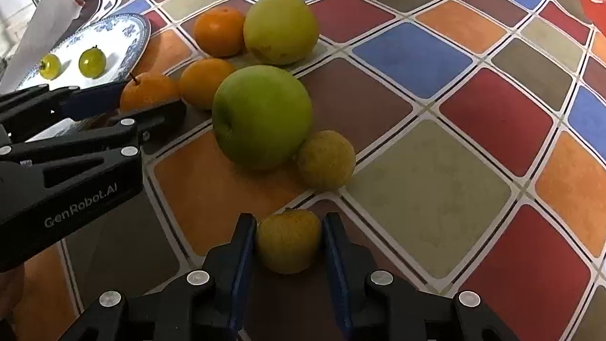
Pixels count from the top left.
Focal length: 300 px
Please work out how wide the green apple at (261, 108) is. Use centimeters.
I'd say 4.7 cm.
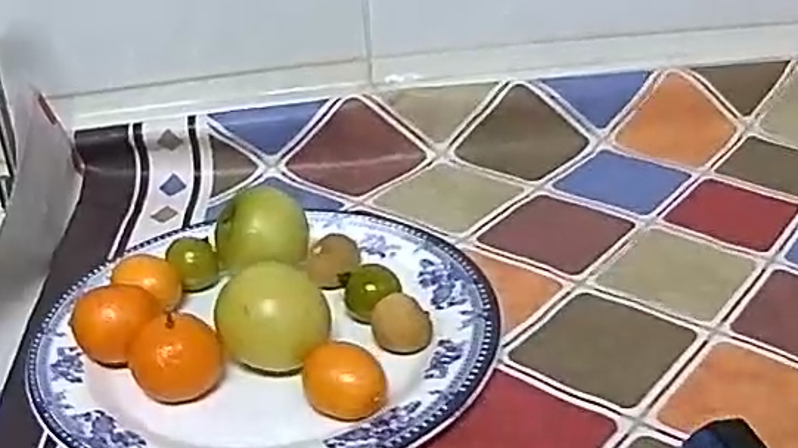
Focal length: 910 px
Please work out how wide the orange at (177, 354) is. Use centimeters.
I'd say 3.9 cm.
